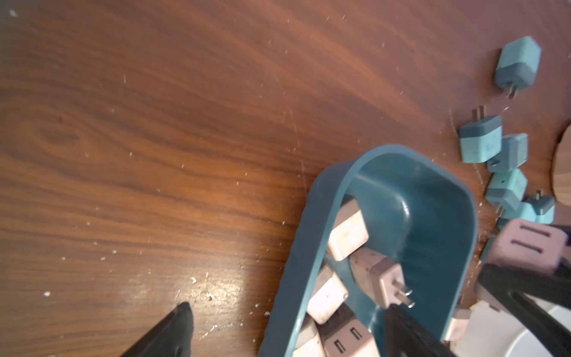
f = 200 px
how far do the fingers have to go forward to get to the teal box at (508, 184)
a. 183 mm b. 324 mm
a.
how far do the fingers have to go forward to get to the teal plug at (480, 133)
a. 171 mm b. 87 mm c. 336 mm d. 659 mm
a.
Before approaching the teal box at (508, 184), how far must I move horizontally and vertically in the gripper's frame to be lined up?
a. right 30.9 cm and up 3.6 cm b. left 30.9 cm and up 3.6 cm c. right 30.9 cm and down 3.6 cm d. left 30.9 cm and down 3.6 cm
c.
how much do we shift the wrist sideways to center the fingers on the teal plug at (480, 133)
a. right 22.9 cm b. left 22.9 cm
a.
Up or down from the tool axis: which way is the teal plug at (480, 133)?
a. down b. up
b.
